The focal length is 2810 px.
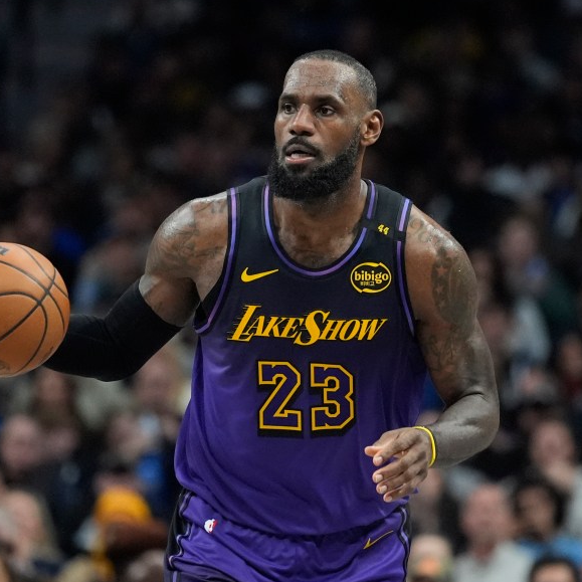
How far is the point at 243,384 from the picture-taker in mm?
9477

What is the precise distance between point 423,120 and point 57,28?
19.4ft

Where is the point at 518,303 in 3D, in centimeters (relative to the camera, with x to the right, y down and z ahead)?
(168, 9, 2070)

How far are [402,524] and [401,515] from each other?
32 millimetres

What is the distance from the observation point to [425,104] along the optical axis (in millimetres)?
24888

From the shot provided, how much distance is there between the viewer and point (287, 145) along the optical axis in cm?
935

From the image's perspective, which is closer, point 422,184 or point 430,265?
point 430,265

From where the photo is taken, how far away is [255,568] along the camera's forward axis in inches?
369

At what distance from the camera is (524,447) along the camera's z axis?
1809cm

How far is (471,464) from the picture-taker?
725 inches

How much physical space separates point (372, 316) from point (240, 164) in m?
15.1

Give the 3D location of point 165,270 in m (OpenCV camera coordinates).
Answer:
(-0.44, -0.07, 9.72)

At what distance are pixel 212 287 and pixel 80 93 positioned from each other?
18.0 m

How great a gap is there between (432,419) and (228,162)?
24.9ft

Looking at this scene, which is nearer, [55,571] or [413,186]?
[55,571]

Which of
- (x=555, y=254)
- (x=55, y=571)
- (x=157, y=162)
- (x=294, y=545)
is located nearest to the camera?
(x=294, y=545)

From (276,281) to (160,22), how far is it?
19434 mm

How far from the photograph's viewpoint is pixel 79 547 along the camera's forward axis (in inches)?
653

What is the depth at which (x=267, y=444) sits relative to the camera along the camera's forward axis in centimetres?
941

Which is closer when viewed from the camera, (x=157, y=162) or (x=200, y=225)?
(x=200, y=225)

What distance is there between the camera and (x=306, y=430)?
9.39 m

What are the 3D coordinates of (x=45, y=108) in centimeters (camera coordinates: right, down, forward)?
(-252, -188, 2883)

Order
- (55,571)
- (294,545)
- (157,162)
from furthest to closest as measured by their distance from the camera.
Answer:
(157,162)
(55,571)
(294,545)
